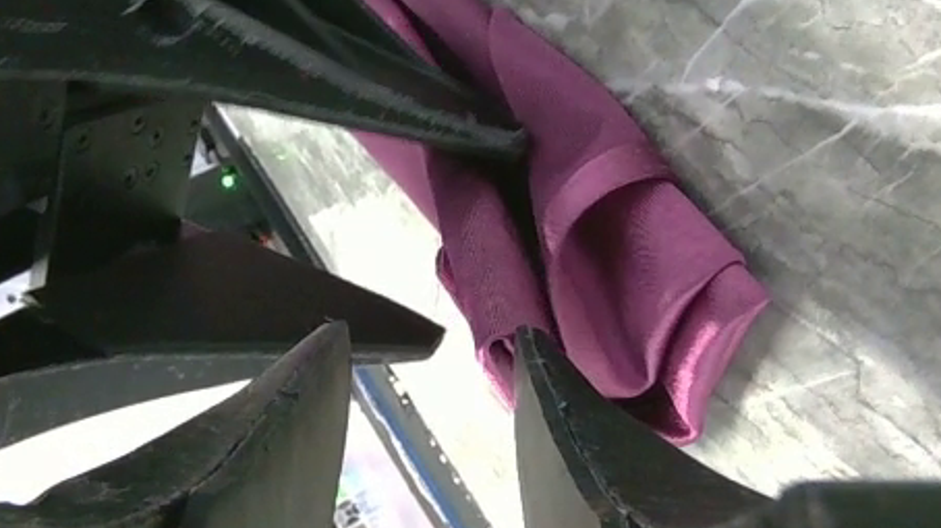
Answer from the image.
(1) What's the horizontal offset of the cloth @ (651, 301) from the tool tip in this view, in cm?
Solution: Looks like 4.2 cm right.
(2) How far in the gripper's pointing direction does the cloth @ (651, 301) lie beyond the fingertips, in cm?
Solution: That'd be 1.0 cm.
